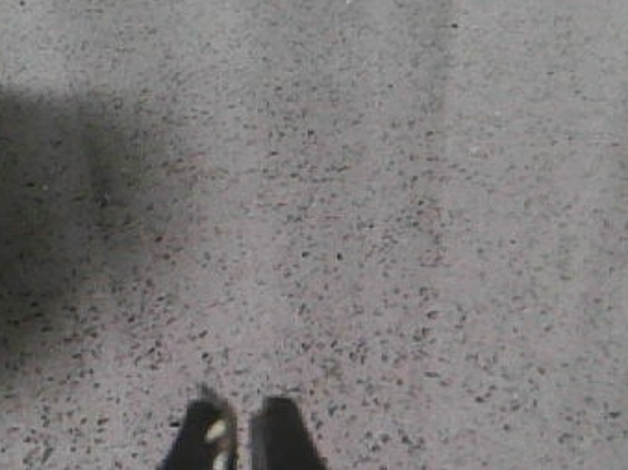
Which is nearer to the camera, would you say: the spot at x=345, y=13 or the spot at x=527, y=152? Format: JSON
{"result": "spot at x=527, y=152"}
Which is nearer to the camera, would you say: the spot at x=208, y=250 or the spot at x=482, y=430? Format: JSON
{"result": "spot at x=482, y=430"}
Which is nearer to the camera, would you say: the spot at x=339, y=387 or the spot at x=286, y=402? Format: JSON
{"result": "spot at x=286, y=402"}
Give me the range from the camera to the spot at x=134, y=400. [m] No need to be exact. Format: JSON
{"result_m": 0.26}
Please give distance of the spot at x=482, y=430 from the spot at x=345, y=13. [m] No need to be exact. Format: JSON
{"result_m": 0.26}
